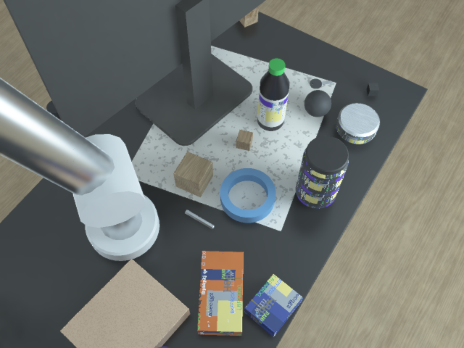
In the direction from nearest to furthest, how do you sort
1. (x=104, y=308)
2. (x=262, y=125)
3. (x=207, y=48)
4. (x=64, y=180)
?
(x=64, y=180) → (x=104, y=308) → (x=207, y=48) → (x=262, y=125)

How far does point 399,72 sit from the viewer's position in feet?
7.115

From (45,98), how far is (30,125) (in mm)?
1594

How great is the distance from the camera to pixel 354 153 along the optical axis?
1060 millimetres

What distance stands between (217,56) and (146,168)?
1.077 feet

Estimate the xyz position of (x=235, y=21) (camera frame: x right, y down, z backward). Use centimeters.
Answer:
(0.7, -31.0, -105.2)

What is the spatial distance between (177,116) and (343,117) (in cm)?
34.4

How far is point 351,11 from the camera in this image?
2.347m

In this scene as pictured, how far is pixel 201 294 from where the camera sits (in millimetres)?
884

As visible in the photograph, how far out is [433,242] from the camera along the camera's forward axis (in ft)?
5.881

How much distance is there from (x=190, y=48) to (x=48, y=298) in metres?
0.511

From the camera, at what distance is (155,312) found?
863 mm

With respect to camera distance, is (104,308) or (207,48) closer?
(104,308)

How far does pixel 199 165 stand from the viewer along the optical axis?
98.0 centimetres

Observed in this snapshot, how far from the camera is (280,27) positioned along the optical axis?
4.048 ft

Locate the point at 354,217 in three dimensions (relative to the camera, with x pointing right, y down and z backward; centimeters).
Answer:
(43.7, 15.3, -183.9)

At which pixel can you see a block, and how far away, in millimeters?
(244, 140), 1040 millimeters

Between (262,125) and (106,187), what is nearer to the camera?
(106,187)
